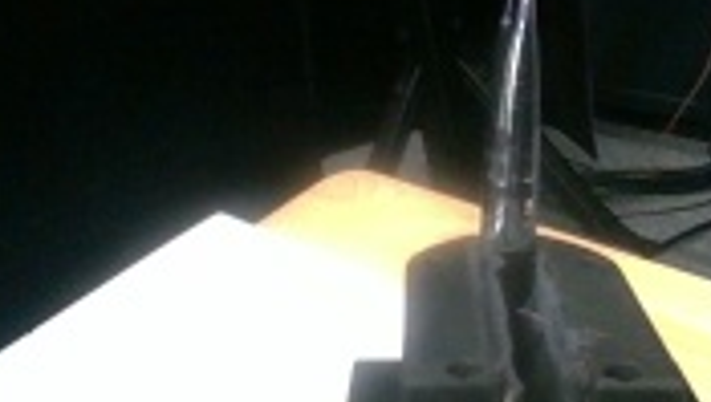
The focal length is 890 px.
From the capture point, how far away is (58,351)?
17.41 inches

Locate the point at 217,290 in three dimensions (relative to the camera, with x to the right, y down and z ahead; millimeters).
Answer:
(-70, 46, 456)

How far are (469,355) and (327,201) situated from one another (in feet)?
1.494

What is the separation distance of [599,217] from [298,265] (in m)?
1.019

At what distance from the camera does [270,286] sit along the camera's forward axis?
447 millimetres

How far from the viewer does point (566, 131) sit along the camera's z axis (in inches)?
60.20

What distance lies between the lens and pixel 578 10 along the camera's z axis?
1495 millimetres

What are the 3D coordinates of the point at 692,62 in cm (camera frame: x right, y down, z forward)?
(58.5, -23.8, 151.4)

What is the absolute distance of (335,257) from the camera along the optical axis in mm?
455

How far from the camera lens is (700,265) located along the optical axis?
4.500 ft

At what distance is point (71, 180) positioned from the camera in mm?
752

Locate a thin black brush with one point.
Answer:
(513, 95)

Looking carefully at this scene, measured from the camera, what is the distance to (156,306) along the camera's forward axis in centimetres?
45.5
